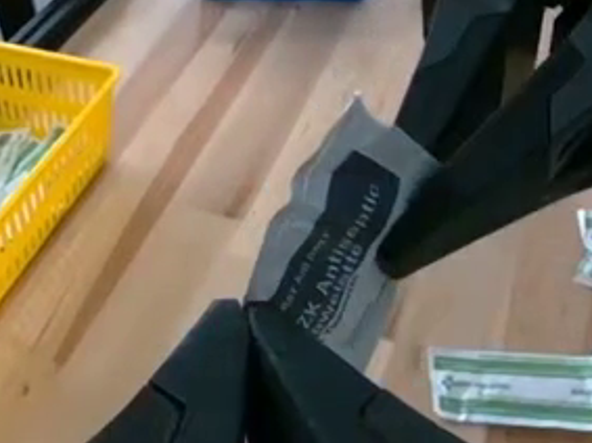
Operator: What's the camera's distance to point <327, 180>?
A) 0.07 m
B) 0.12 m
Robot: B) 0.12 m
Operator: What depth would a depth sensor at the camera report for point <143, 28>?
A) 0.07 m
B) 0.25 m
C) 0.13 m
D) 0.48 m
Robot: D) 0.48 m
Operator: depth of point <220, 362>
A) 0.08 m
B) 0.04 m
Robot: A) 0.08 m
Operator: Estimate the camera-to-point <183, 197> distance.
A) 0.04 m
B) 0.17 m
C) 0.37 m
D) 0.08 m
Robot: C) 0.37 m
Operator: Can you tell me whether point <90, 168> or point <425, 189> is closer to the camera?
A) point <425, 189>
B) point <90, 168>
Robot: A) point <425, 189>
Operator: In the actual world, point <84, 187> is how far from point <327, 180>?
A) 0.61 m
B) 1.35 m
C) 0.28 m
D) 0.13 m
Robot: C) 0.28 m
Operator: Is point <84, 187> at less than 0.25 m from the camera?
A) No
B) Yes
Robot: A) No
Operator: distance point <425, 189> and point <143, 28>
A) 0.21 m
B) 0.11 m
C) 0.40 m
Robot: C) 0.40 m
